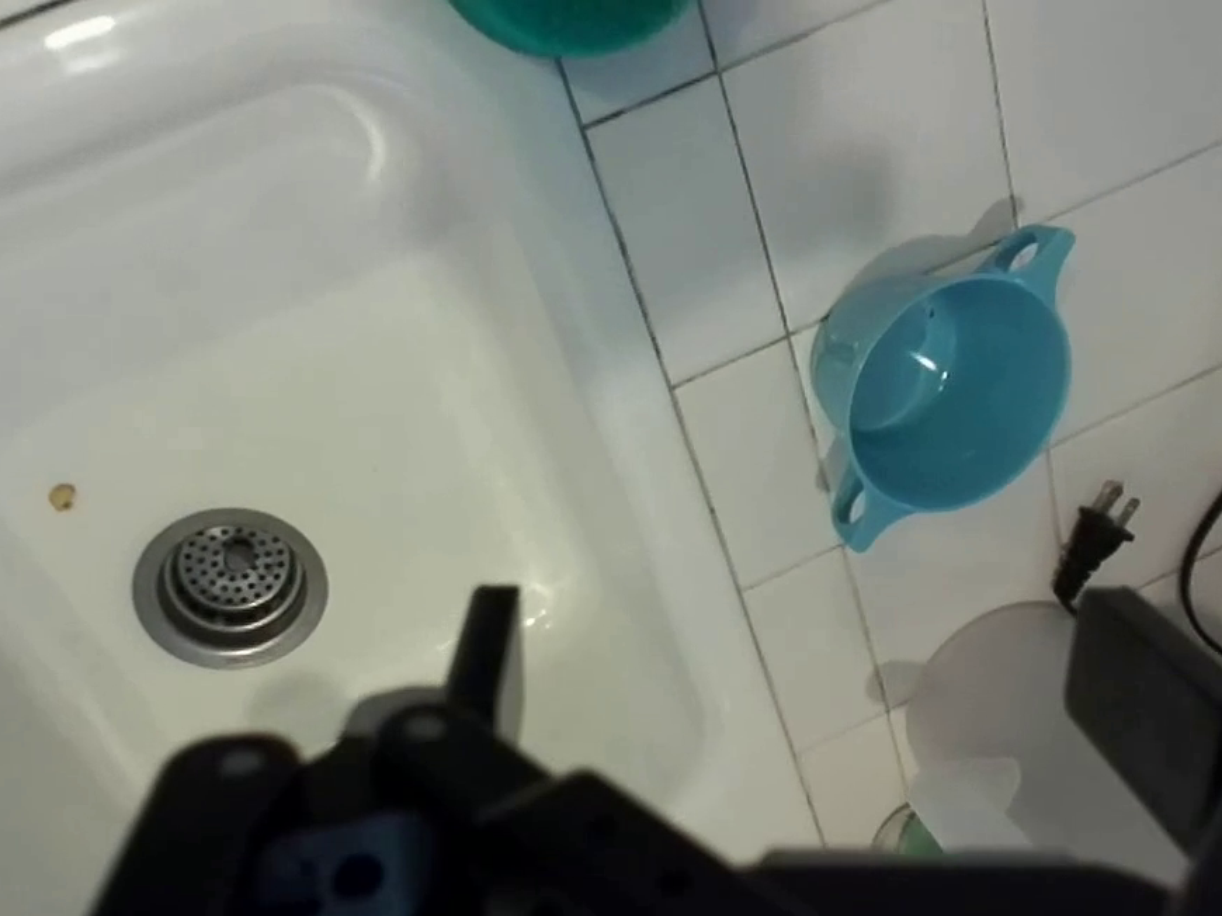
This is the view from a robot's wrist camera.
Poking the metal drain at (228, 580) so it drifts away from the handle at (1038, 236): left or right side, as the camera sees it?
Answer: Right.
After trading the spots of the light-blue cup and the metal drain, which way would the light-blue cup have moved in the picture, left or right?
Answer: Left.
In a camera frame with z pointing forward, is the z-offset from the metal drain to the handle negative or positive?
Answer: Negative.
Suppose a depth sensor's output is colored so far things are bright and near things are dark. Which of the handle or the metal drain shows up darker?
Answer: The handle.
If the camera turned toward the light-blue cup and badly overshot, from which edge of the view would the light-blue cup leave, right or left?
Answer: Left.
If the hand sits mid-frame, which side of it, left or right, has more room to spare because of the black plug?
Answer: Left.
